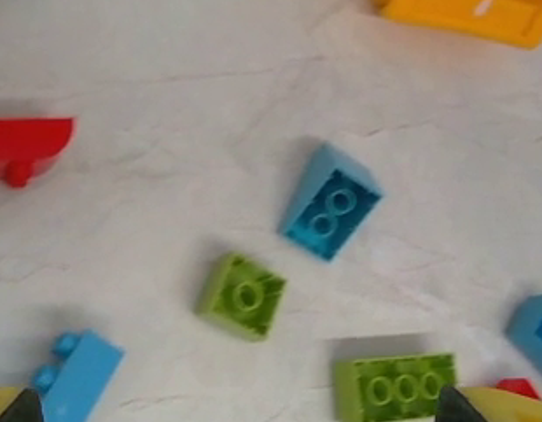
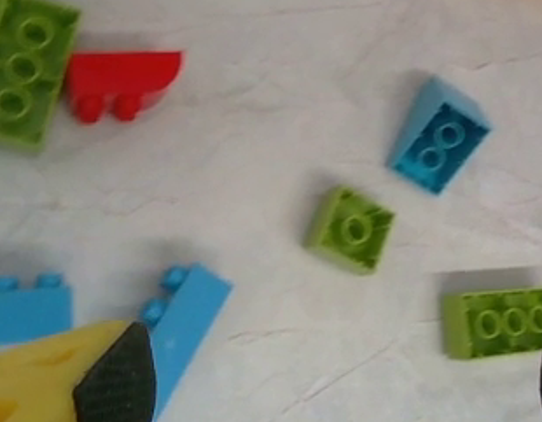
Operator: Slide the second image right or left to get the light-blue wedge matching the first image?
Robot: left
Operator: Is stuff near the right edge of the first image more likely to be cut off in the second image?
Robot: yes
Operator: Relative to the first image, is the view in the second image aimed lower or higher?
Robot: lower
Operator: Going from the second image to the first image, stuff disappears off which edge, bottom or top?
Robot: bottom
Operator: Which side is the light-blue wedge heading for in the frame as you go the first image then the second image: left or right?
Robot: right
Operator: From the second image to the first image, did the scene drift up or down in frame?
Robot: down
